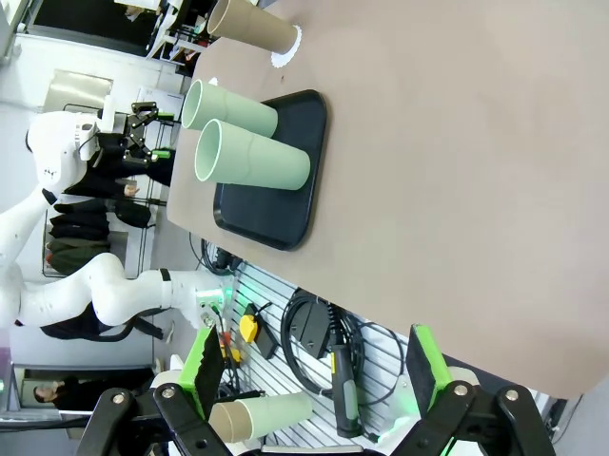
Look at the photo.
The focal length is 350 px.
To fit around the paper cup at (233, 156), the fingers should spread 0.073 metres.
Of the paper cup at (233, 156) and the tray, the shallower in depth is the paper cup.
The estimated depth of the tan cup at (235, 19) from the camera is 0.503 metres.
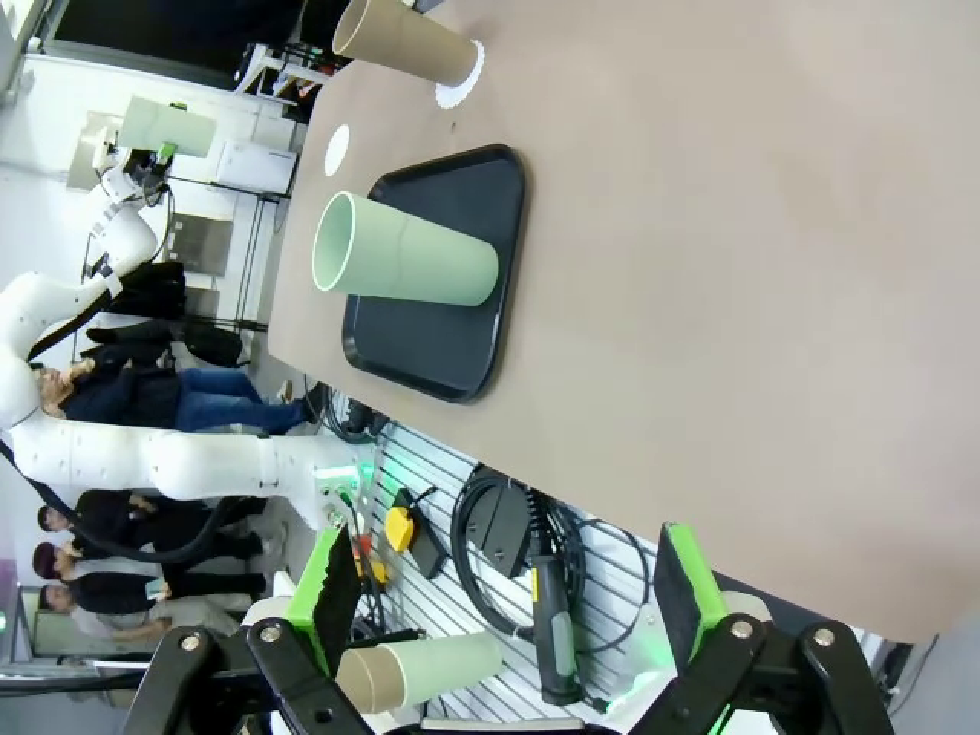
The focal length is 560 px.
Of the paper cup at (372, 248) and the tan cup at (378, 31), the shallower in depth is the paper cup.
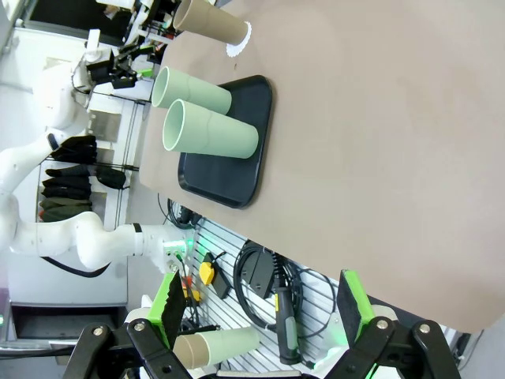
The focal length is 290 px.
Of the cup at (193, 129) and the tray, the shallower in depth is the cup.
